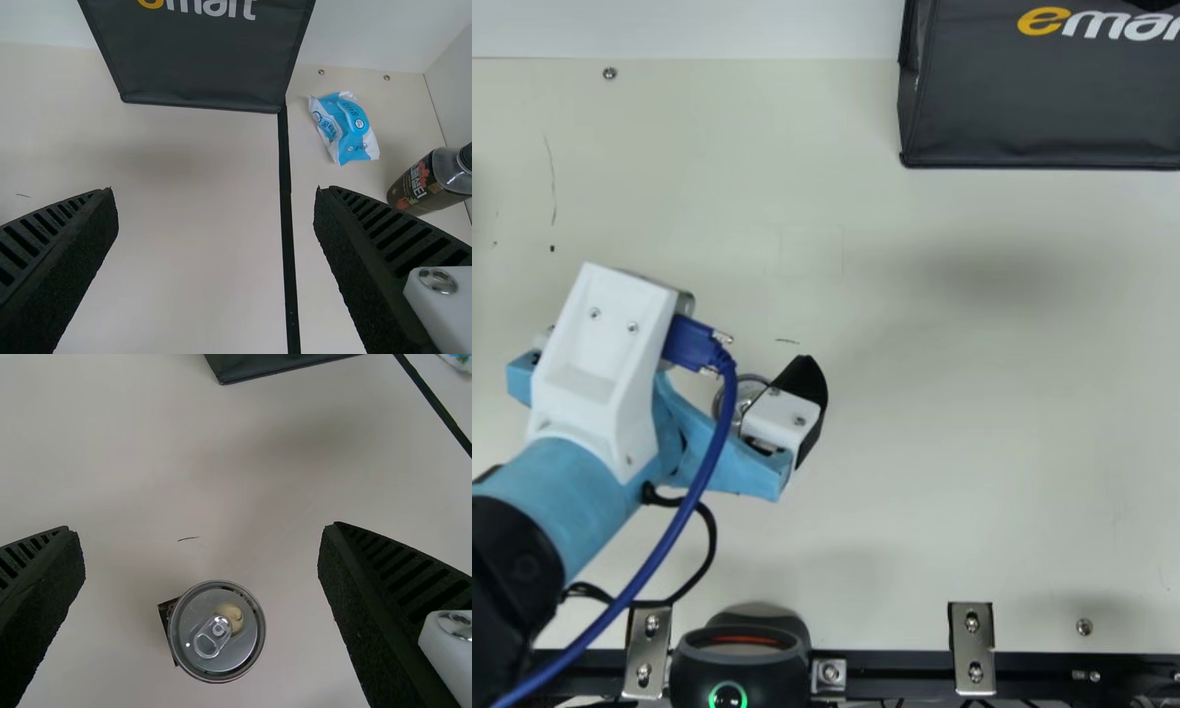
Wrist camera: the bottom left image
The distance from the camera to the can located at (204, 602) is 18.7 cm.
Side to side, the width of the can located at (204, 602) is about 5.5 cm.
